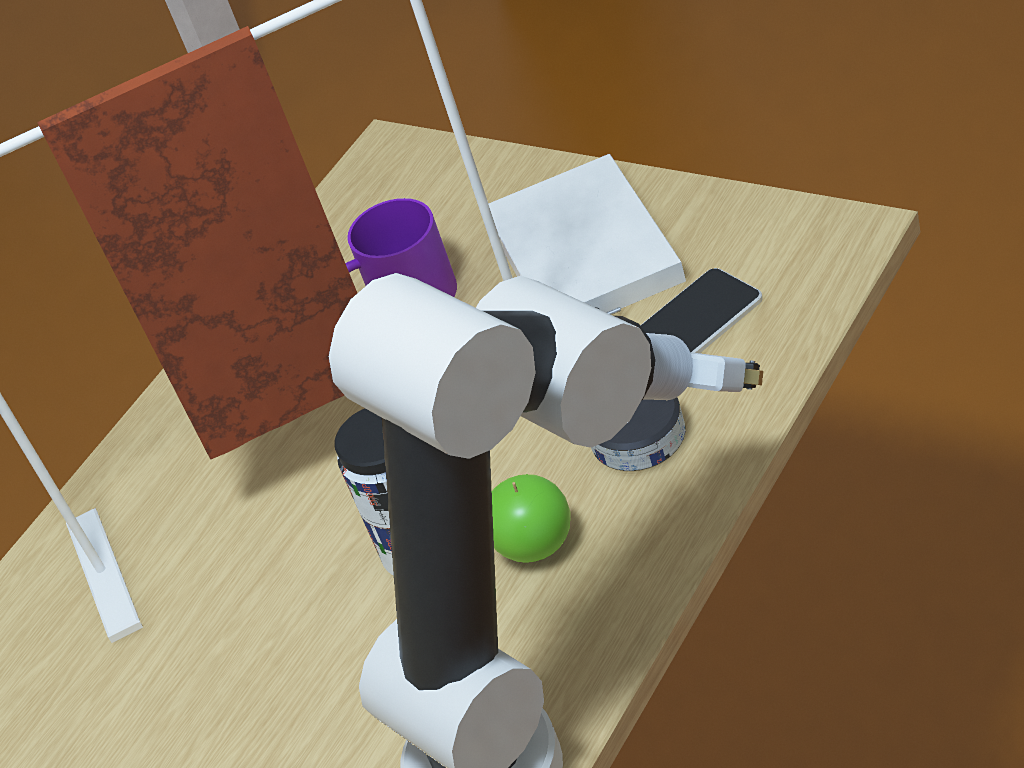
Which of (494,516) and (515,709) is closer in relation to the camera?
(515,709)

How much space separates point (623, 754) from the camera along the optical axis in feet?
8.20

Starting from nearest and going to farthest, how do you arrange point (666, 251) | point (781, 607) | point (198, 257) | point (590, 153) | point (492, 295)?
point (492, 295) → point (198, 257) → point (666, 251) → point (781, 607) → point (590, 153)

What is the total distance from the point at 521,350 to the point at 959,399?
1.62 meters

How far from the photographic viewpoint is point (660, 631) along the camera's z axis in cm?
158.4

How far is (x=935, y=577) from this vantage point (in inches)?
101.37

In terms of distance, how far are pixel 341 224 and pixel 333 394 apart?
1.191ft

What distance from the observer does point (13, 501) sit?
3.11 meters

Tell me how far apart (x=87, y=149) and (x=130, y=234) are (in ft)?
0.28

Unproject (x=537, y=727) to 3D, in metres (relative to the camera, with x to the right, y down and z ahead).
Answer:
(0.019, 0.261, 1.503)

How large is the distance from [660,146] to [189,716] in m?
1.91

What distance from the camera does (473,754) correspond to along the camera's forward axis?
4.638ft

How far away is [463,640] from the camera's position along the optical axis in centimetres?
138.5

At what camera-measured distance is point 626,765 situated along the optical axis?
248.6cm

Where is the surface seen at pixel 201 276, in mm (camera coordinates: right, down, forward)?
(-254, -88, 1618)

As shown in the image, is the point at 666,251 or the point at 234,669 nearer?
the point at 234,669

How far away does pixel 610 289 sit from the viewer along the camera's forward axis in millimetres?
1846

